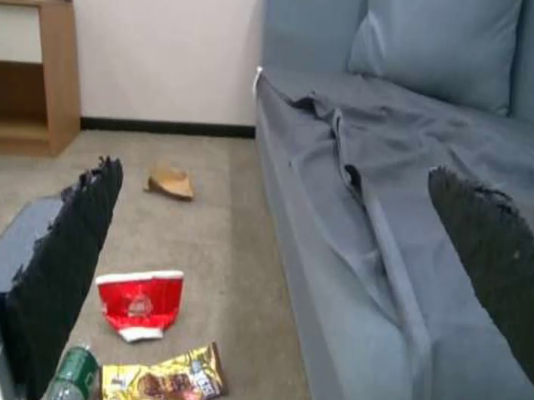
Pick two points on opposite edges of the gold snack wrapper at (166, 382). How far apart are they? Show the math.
True size ≈ 20.7 cm
Edges: (101, 396), (222, 371)
Apparent size = √((222 - 101)² + (396 - 371)²) = 124 px
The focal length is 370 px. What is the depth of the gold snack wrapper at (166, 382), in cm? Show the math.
Depth = focal length × true size / apparent size = 370 × 20.7 / 124 = 61.8 cm
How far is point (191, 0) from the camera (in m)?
1.638
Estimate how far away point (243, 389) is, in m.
0.662
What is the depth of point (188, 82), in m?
1.719
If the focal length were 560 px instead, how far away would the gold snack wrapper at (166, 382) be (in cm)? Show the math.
Depth = focal length × true size / apparent size = 560 × 20.7 / 124 = 93.5 cm
